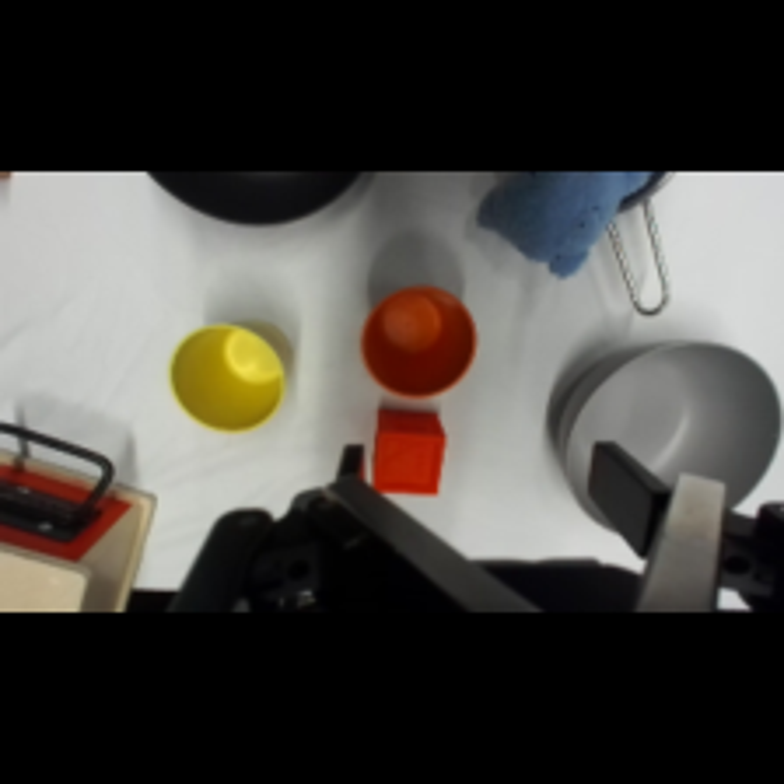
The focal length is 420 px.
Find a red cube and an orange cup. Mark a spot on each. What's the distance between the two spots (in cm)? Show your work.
Red cube: pixel (411, 449), depth ≈ 35.2 cm
Orange cup: pixel (418, 341), depth ≈ 36.8 cm
Offset in the image plane ≈ 9.3 cm
Depth offset = 36.8 − 35.2 = 1.6 cm
Total distance = √(offset in the image plane² + depth offset²) = √(9.3² + 1.6²) = 9.4 cm
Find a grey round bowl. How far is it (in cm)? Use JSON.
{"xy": [673, 411], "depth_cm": 39.7}
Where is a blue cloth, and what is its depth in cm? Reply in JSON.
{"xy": [558, 218], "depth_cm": 25.6}
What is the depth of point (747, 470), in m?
0.374
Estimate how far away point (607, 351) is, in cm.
38.2
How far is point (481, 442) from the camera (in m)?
0.405
